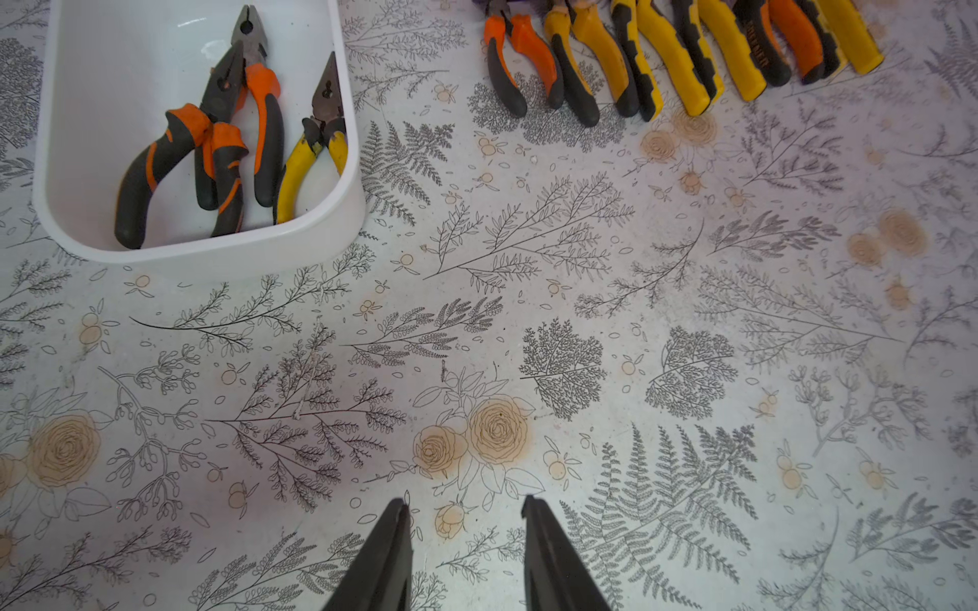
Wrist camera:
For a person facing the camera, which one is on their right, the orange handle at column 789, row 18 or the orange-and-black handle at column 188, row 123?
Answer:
the orange-and-black handle
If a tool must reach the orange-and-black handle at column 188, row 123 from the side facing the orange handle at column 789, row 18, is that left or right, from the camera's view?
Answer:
right
